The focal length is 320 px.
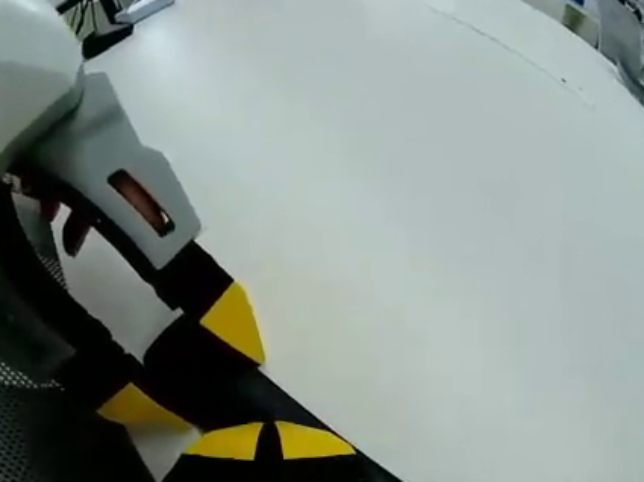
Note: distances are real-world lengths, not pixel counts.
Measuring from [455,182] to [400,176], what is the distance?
39mm

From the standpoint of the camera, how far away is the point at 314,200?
0.190 metres

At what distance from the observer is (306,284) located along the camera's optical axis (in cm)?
16.2

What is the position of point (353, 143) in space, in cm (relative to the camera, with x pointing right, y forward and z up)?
(2.4, 21.7, 6.8)

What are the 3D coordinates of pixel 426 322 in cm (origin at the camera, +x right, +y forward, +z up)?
(5.4, 15.4, -3.9)

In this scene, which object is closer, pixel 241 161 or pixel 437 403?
pixel 437 403

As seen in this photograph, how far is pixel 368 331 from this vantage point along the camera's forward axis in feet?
0.495

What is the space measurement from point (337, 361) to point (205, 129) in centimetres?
19.3

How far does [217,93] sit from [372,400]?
266 millimetres

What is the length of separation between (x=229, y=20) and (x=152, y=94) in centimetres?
20.1

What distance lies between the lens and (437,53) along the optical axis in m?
0.308

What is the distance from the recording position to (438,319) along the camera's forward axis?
15.4cm

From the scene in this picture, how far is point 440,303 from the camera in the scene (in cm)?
15.8

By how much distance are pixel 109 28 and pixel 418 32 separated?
0.488 meters

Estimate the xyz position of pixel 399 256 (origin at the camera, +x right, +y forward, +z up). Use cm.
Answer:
(4.2, 17.2, -0.8)

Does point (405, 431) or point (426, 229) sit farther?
point (426, 229)

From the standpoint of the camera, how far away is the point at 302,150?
21.2 cm

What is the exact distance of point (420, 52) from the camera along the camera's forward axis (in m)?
0.305

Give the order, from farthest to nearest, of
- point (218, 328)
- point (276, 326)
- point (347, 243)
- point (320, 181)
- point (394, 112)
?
point (394, 112), point (320, 181), point (347, 243), point (276, 326), point (218, 328)

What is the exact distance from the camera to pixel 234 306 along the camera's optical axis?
0.396 ft

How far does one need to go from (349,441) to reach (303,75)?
0.283m

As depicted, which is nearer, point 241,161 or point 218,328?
point 218,328

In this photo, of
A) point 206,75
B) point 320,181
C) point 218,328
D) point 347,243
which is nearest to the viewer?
point 218,328
